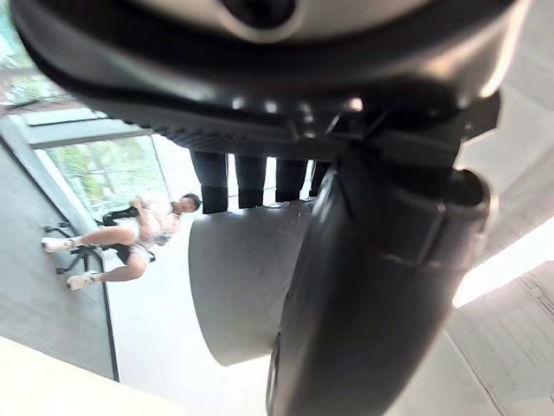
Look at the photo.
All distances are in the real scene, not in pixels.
[request] how far between pixel column 279, row 90 and pixel column 237, row 102
[reply] 0.9 centimeters
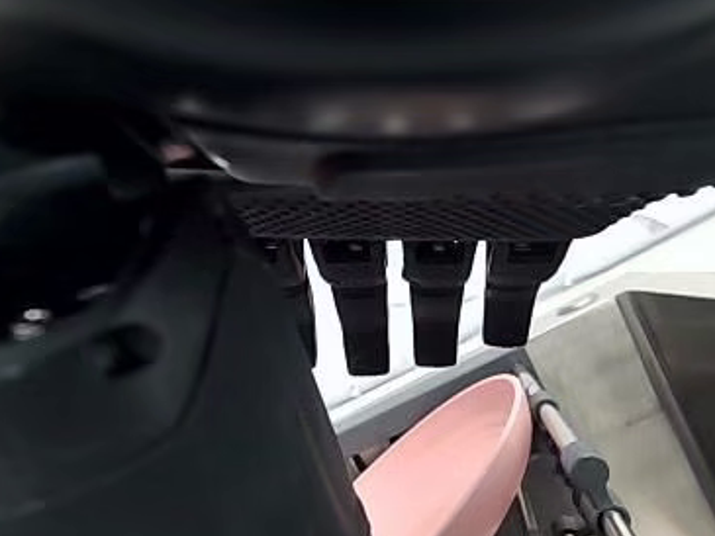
[request] how far between pixel column 402, row 79 and pixel column 467, row 184
[reply] 1.5 centimeters
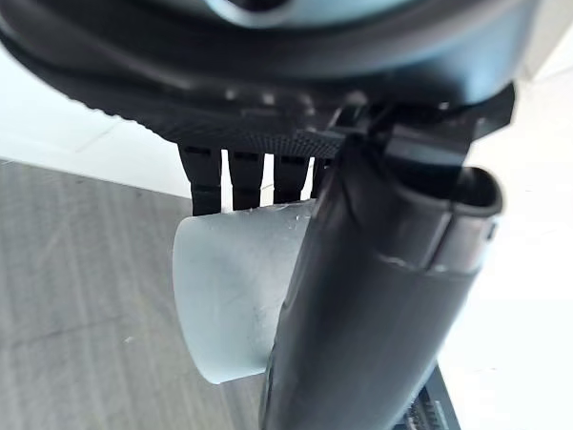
[request] how far between pixel column 232, row 94 and pixel column 294, row 136
[reply] 1.5 centimeters
